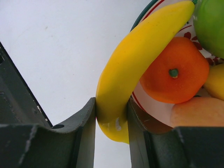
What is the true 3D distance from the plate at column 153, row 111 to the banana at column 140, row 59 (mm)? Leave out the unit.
103

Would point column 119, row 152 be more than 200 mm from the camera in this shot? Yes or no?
yes

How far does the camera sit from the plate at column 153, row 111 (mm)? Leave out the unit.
195

